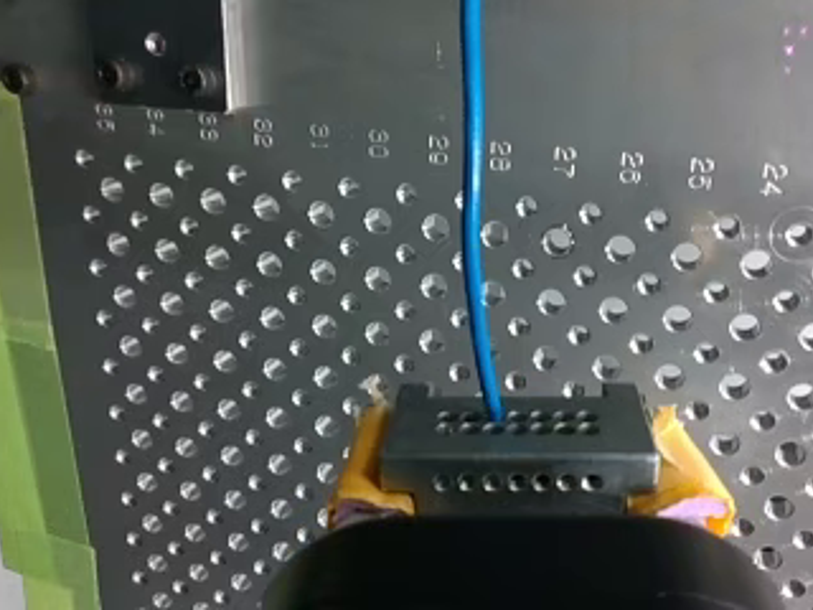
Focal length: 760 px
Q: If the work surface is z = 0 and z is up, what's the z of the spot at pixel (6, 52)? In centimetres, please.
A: 0.0 cm
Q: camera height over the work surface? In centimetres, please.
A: 23.0 cm
